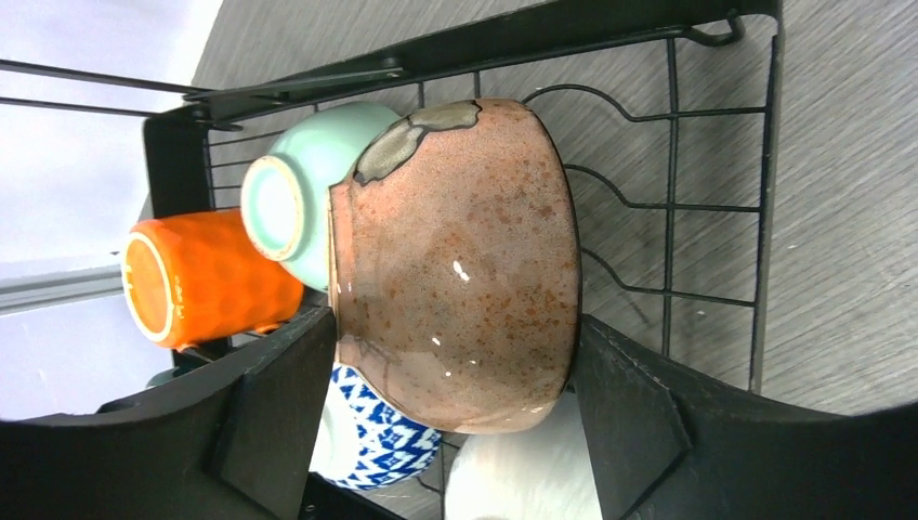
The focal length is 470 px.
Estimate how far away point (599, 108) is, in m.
0.219
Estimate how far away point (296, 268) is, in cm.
25.1
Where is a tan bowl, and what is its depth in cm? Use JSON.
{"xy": [454, 289], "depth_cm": 12.9}
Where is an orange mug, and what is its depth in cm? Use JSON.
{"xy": [208, 291], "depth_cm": 28.6}
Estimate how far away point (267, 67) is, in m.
0.363
